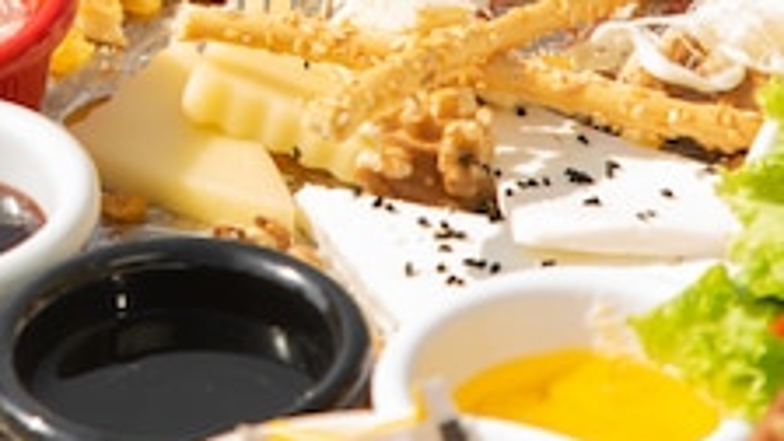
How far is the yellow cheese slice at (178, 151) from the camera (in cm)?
99.7
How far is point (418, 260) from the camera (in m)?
0.95
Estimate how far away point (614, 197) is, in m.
0.96
